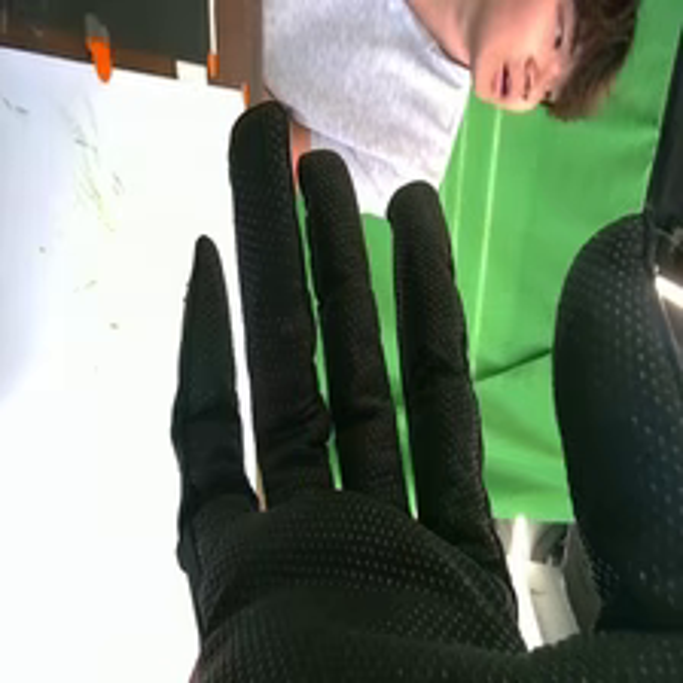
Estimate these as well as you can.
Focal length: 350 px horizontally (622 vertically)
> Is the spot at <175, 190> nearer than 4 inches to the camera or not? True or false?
False
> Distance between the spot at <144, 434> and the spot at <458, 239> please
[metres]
About 1.196 metres apart.
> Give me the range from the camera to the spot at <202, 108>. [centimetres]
Around 28.8 centimetres.
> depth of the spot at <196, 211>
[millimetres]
Around 285 millimetres.
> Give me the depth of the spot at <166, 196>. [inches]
Around 9.8 inches.
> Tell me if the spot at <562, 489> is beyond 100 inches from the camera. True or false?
False
